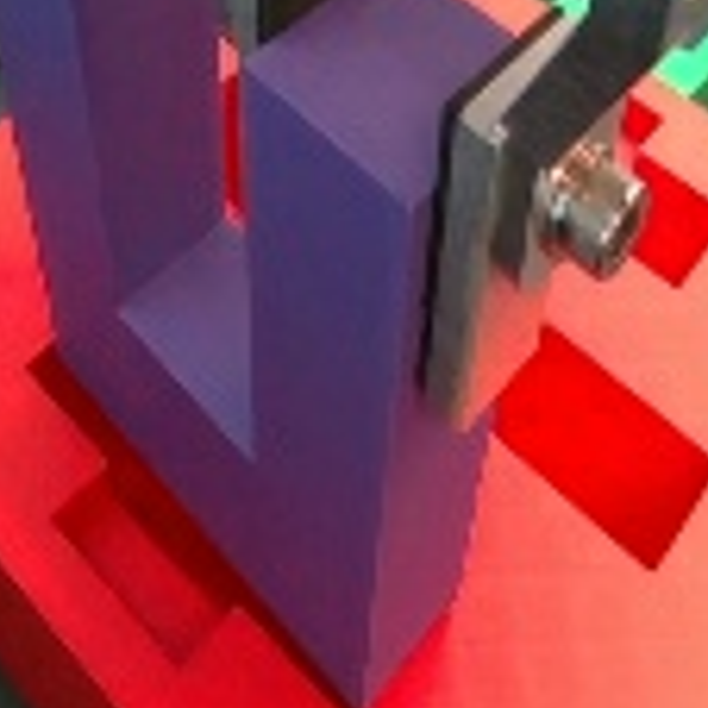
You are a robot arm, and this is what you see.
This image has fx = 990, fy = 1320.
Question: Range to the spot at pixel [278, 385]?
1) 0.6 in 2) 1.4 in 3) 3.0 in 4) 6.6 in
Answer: 4)

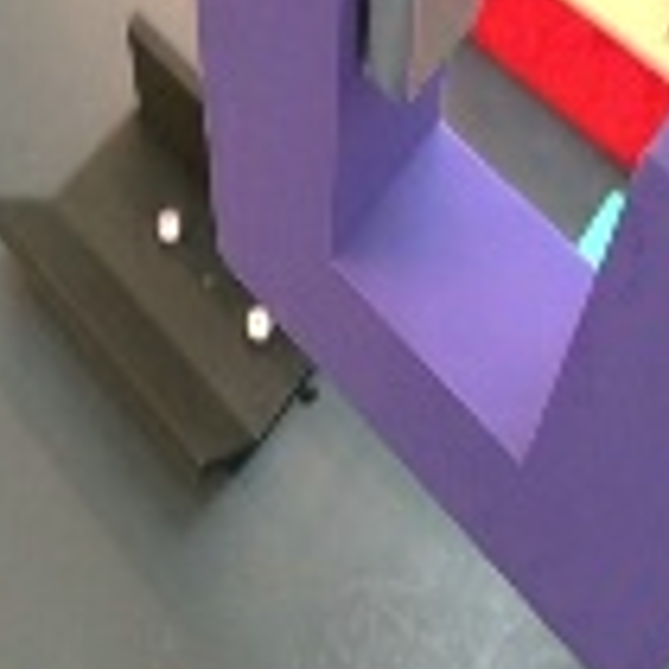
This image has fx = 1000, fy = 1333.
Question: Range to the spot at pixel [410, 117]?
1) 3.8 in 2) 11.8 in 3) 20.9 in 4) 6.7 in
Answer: 4)

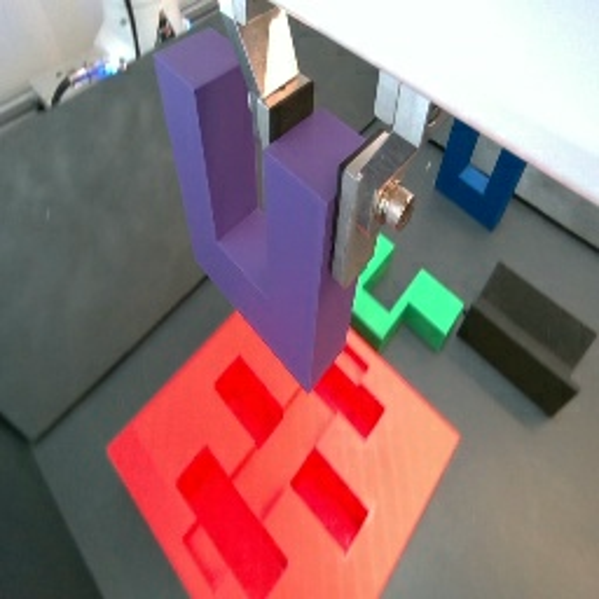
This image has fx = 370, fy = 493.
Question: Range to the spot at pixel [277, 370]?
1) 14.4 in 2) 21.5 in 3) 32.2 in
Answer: 1)

